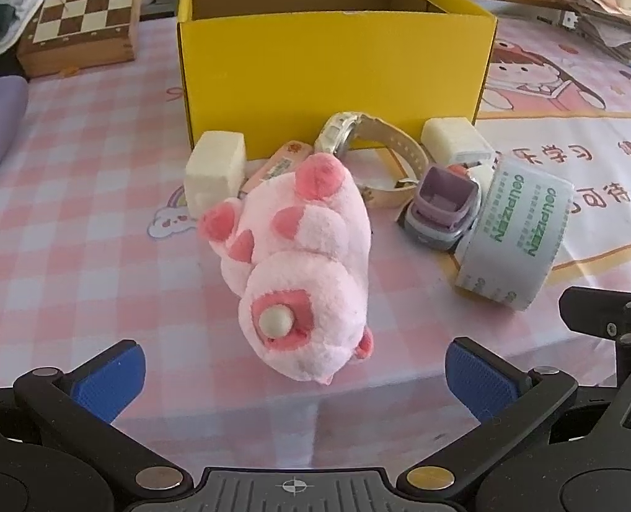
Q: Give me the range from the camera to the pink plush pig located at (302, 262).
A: Roughly 20.1 centimetres.
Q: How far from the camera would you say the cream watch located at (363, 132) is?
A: Roughly 34.7 centimetres.
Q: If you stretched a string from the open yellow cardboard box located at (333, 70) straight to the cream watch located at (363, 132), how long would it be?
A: Roughly 5.7 centimetres.
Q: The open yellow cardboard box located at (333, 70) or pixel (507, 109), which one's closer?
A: The open yellow cardboard box located at (333, 70).
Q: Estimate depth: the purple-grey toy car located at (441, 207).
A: Roughly 28.6 centimetres.
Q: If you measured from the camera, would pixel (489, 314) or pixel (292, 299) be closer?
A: Pixel (292, 299).
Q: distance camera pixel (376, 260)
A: Roughly 28.8 centimetres.
